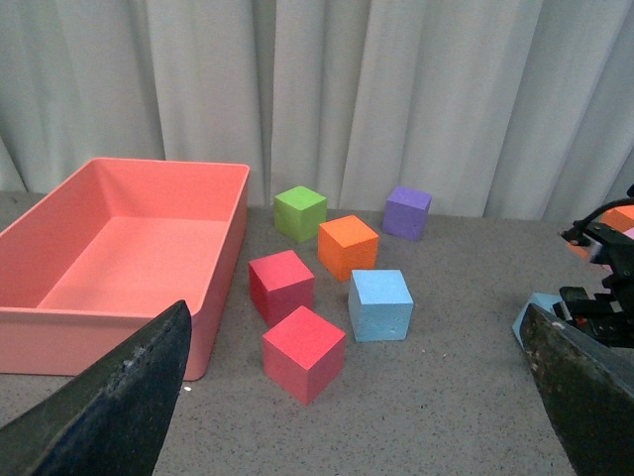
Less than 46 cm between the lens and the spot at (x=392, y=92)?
No.

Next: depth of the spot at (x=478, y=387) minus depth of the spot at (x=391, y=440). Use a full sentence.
The spot at (x=478, y=387) is more remote from the camera than the spot at (x=391, y=440) by 5.5 cm.

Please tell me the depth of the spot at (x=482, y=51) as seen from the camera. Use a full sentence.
From where the picture was taken, the spot at (x=482, y=51) is about 57.6 cm away.

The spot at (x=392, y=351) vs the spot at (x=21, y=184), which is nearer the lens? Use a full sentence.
From the camera's viewpoint, the closer of the spot at (x=392, y=351) and the spot at (x=21, y=184) is the spot at (x=392, y=351).

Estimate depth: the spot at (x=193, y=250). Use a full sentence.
Along the camera's viewing axis, the spot at (x=193, y=250) is 59.3 cm out.

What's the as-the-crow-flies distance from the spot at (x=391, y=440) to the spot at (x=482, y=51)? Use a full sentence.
The segment joining the spot at (x=391, y=440) and the spot at (x=482, y=51) has a length of 54.1 cm.

